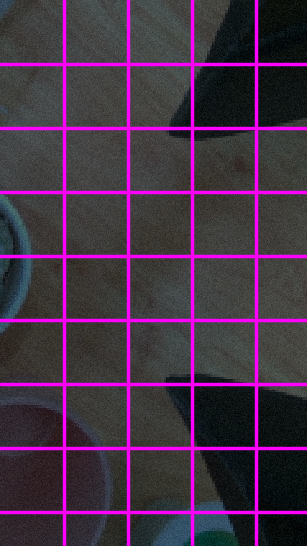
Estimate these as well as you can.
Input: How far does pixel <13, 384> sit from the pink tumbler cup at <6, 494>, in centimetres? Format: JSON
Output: {"result_cm": 7.1}
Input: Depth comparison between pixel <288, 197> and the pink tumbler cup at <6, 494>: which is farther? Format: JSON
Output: {"result": "pixel <288, 197>"}
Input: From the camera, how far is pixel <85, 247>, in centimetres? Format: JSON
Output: {"result_cm": 32.6}
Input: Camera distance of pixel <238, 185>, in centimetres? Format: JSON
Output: {"result_cm": 36.6}
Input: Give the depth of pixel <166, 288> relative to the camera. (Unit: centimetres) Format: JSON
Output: {"result_cm": 34.4}
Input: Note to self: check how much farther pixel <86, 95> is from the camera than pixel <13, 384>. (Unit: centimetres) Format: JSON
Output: {"result_cm": 8.4}
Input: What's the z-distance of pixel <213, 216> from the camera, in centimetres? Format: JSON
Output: {"result_cm": 35.8}
